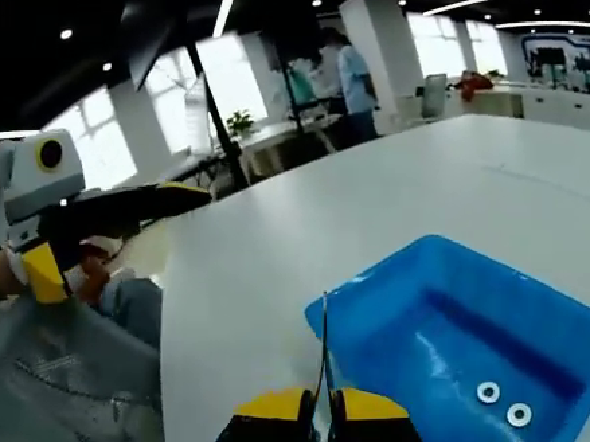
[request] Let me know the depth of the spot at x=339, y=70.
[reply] 2.020 m
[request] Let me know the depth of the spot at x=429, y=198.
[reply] 0.378 m
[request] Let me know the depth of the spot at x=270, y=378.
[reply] 0.193 m
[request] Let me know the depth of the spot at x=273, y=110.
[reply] 4.130 m
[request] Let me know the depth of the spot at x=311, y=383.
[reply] 0.179 m
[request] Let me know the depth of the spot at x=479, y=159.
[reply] 0.465 m
